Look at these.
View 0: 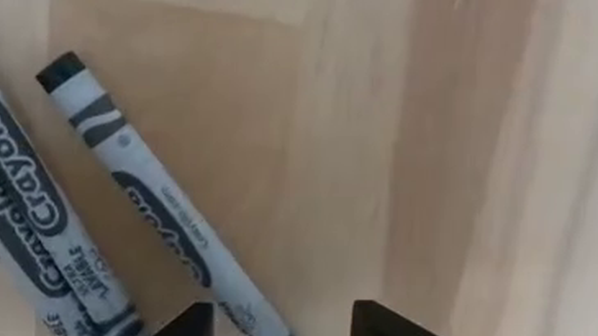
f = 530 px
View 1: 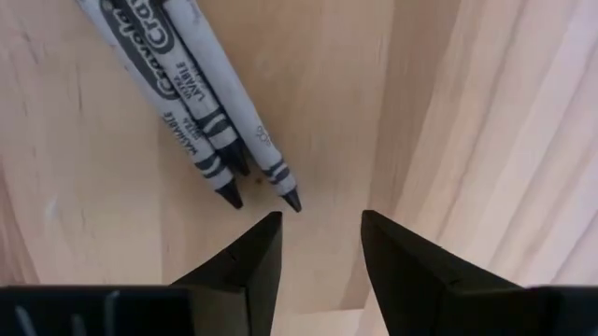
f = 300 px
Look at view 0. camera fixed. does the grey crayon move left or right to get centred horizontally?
right
